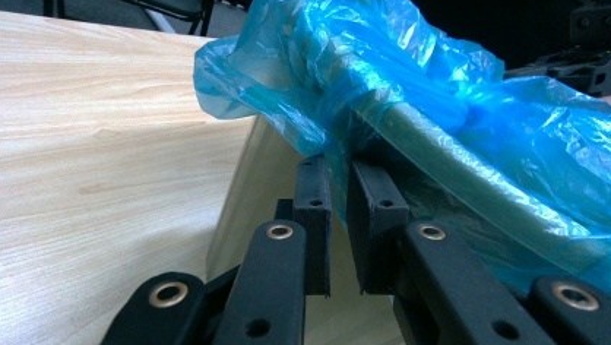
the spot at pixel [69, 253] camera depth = 8.0 inches.
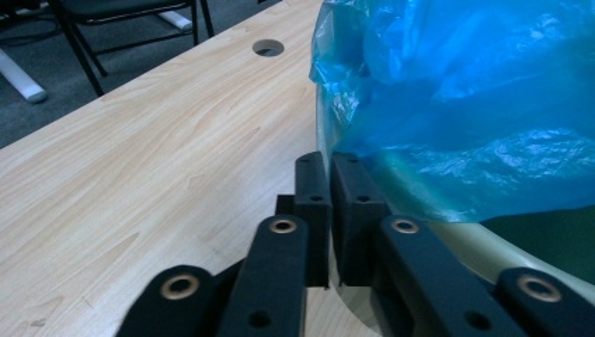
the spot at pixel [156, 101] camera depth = 15.4 inches.
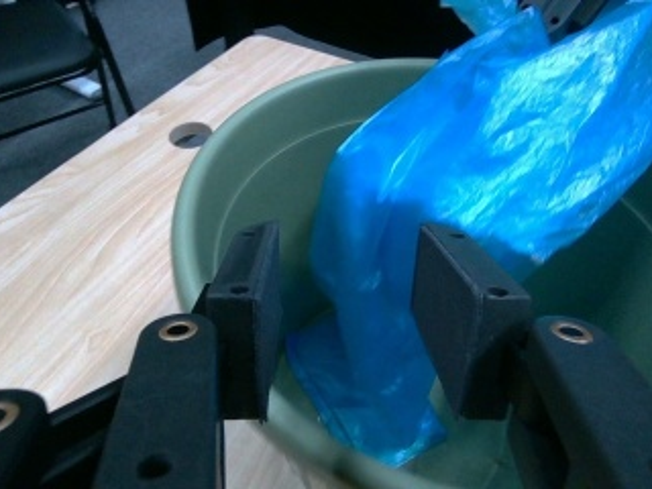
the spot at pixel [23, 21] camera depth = 40.5 inches.
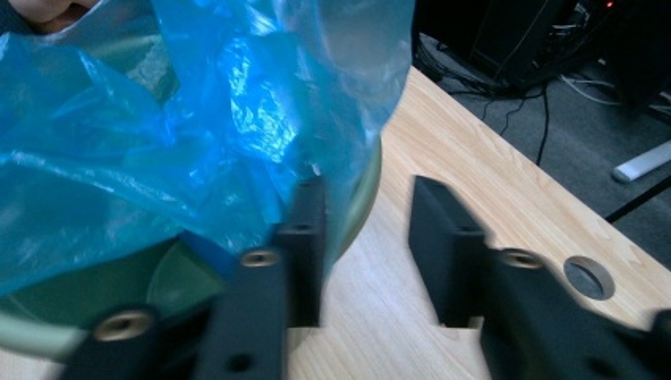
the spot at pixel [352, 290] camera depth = 13.3 inches.
